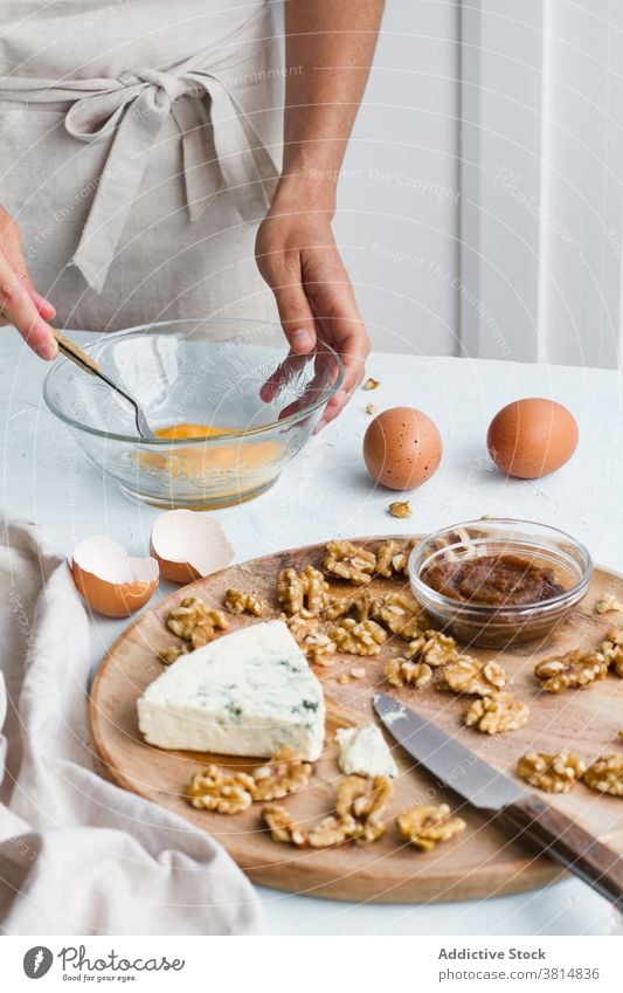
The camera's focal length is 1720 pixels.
How far is the glass mixing bowl at (200, 395) from me, looking through this camera? A rough figure will do.
1203mm.
Depth estimate for the brown egg at (532, 438), please. A rough figure will do.
That's 1098mm.
Give me the range from the camera to the cracked eggshell half at (112, 577). A rough figure will do.
It's roughly 1007mm from the lens.
So how far away from us is the metal fork at (104, 378) in this picture? A rough figure will do.
Around 1087mm.
What's the depth to the wedge of blue cheese at (237, 698)? A rough figure will do.
Looks like 885mm.
Looking at this photo, what's the depth of the spot at (281, 214)? A rough figure will do.
Depth: 1204mm.
If I'm looking through this camera, how far away is the spot at (559, 426)? A rough figure will do.
The spot at (559, 426) sits about 1098mm away.
What's the front-to-back distance from the spot at (393, 551) to the spot at (215, 340), relative to the camera? A rough figure will do.
Close to 195mm.
